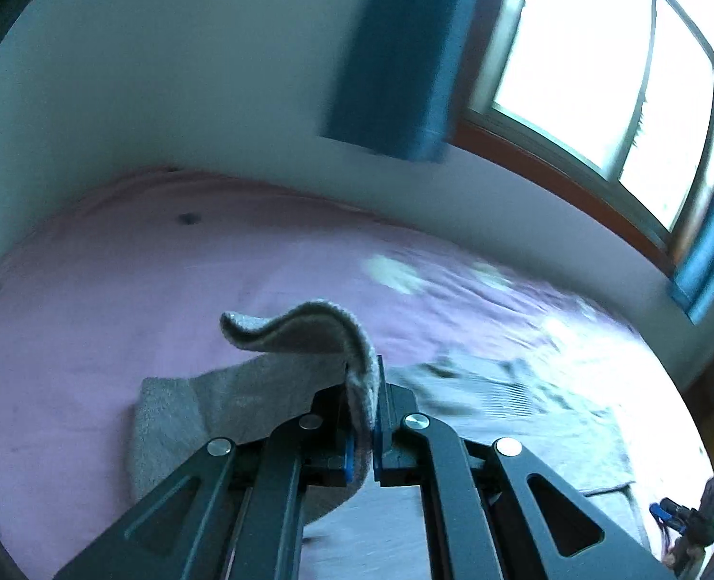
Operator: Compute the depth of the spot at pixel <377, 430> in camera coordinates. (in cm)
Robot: 7 centimeters
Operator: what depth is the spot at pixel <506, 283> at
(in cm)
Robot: 60 centimeters
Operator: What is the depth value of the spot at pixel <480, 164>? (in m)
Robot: 0.62 meters
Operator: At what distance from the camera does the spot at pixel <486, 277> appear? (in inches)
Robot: 23 inches
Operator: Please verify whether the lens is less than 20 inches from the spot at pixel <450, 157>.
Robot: No
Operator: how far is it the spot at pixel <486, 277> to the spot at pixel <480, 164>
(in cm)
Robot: 28 centimeters
